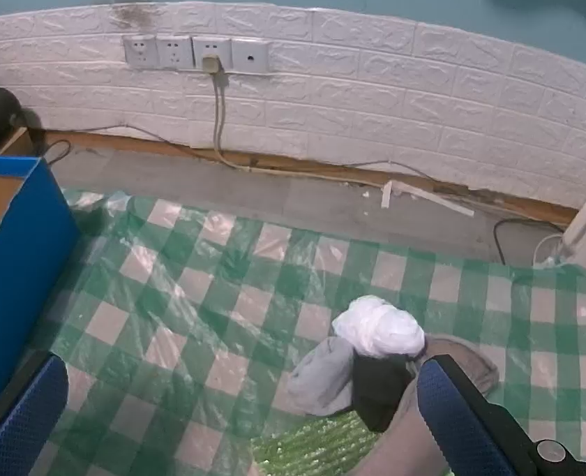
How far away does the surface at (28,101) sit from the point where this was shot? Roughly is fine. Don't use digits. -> one thousand twenty-six millimetres
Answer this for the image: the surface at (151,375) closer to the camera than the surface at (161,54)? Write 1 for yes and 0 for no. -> 1
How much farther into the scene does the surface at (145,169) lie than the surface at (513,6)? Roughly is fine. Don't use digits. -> four hundred fourteen millimetres
